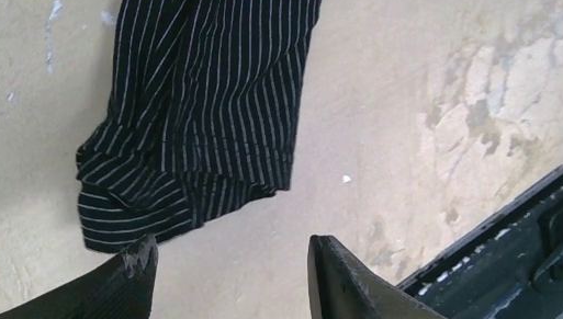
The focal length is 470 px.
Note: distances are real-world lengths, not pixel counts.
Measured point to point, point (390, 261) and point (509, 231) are 13 centimetres apart.
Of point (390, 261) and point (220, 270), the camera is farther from point (390, 261).
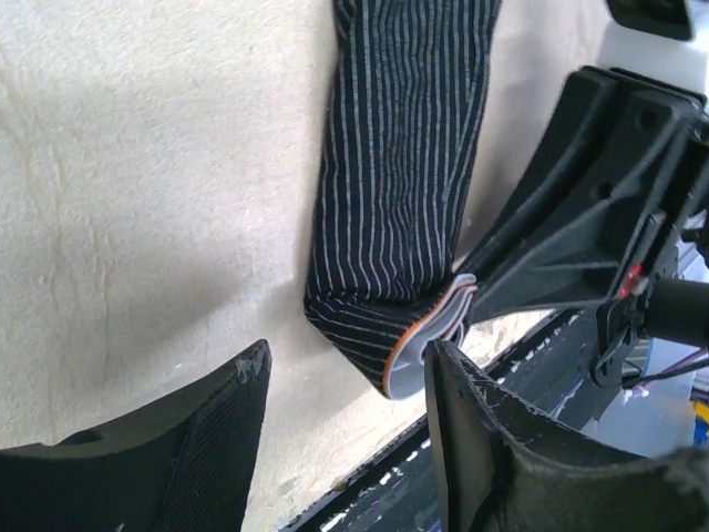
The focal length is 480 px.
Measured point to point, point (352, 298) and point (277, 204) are 5 centimetres apart.
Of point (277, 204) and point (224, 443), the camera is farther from point (277, 204).
